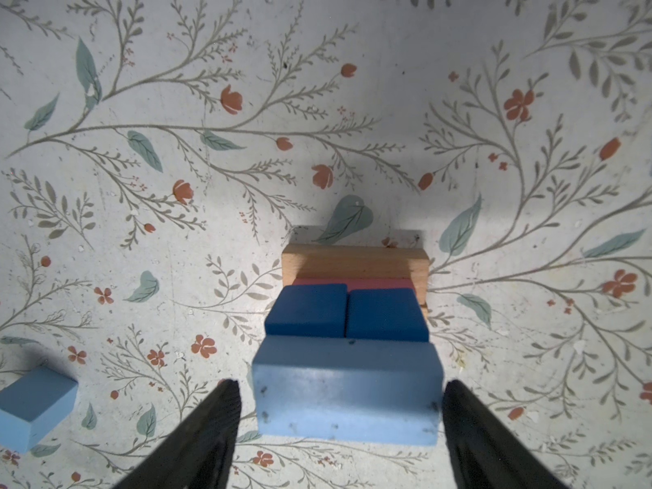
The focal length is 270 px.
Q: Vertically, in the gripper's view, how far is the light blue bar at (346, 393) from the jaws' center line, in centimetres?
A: 0.9 cm up
